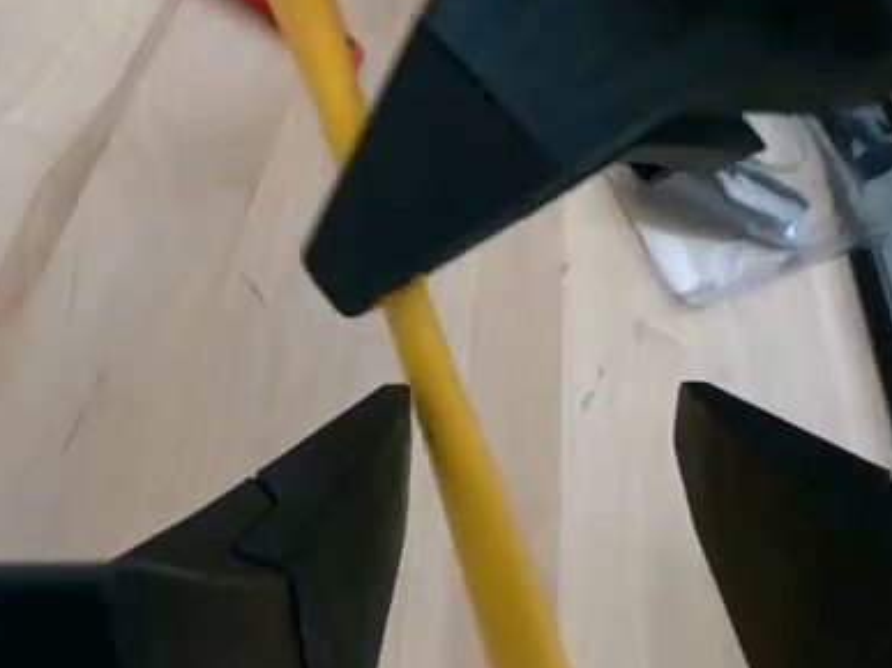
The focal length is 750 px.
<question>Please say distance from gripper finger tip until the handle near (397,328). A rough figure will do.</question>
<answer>approximately 1 inch</answer>
